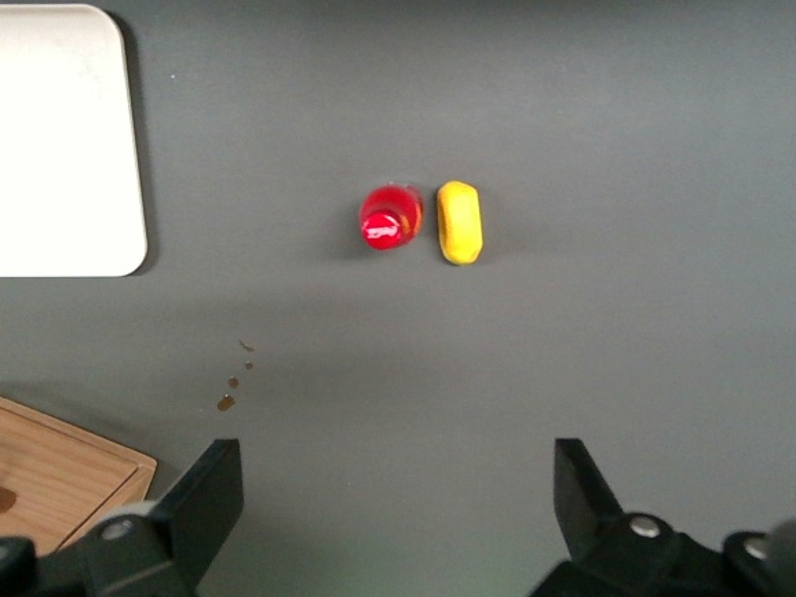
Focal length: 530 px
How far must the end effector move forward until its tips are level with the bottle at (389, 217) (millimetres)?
About 225 millimetres.

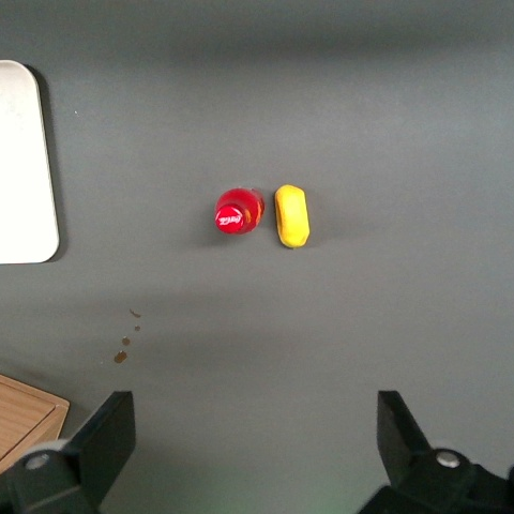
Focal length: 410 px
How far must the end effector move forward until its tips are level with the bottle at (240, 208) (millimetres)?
About 251 millimetres.

